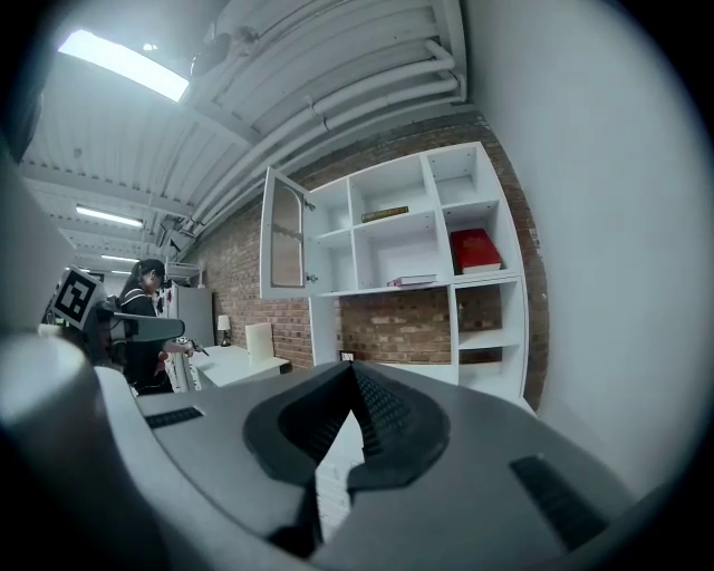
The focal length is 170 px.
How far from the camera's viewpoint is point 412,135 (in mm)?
1016

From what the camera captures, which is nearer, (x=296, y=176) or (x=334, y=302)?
(x=334, y=302)

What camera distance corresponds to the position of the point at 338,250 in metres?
1.108

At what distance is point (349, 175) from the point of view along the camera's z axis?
846mm

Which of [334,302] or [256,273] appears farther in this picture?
[256,273]

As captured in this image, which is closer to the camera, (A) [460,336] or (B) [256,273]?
(A) [460,336]

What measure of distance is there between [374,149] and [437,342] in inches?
57.05

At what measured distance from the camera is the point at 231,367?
43.65 inches

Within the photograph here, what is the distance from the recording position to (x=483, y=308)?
0.792 meters

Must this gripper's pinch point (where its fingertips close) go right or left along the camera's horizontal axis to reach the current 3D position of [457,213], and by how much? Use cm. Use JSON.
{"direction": "right", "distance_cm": 47.7}

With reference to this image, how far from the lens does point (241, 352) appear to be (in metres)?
1.503

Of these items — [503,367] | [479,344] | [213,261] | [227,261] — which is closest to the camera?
[479,344]

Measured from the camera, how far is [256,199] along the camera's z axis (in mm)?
1770

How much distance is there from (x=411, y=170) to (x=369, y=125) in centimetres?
76.2

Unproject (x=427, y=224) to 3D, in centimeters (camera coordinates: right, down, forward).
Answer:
(37.3, -28.6, 80.9)

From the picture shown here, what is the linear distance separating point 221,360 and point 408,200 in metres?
2.003

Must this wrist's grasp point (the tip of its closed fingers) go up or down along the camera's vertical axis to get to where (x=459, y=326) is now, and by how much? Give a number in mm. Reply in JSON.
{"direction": "down", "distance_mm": 206}

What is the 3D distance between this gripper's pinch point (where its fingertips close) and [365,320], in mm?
1000

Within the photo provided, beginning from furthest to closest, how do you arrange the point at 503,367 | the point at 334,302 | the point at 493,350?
the point at 334,302 > the point at 493,350 > the point at 503,367

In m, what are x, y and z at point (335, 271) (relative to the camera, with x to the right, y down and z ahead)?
(-0.132, -0.057, 1.107)

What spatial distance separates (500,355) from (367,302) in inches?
33.03

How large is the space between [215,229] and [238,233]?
3.024 ft

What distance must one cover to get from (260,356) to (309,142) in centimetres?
188.9

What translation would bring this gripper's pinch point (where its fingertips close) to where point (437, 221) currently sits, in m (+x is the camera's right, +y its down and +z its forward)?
(0.360, -0.304, 0.553)

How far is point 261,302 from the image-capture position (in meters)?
1.552

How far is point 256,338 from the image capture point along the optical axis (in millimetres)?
1298

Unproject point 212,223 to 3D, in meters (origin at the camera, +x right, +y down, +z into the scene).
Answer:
(-2.383, -0.947, 2.260)
